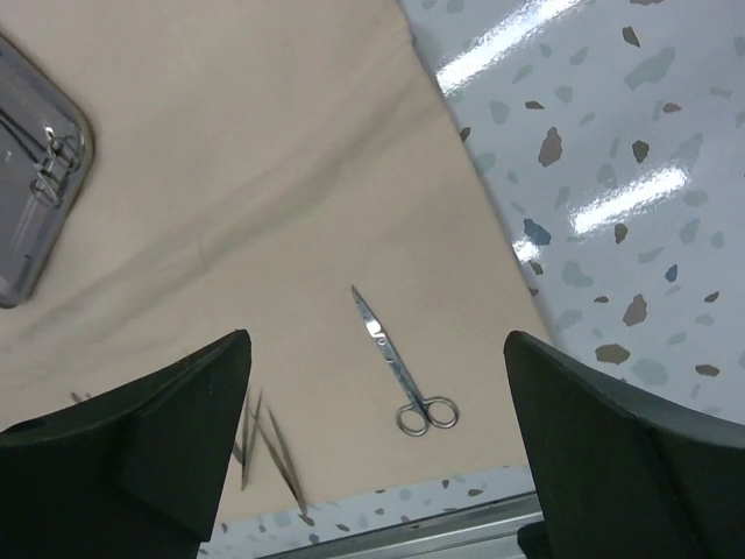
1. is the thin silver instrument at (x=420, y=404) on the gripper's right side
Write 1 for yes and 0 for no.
1
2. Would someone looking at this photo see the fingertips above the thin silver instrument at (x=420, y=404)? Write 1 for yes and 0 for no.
1.
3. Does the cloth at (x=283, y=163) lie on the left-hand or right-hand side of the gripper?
Left.
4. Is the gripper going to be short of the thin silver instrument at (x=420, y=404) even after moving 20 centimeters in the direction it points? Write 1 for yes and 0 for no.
0
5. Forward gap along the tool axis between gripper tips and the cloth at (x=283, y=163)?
Approx. 19.0 centimeters.
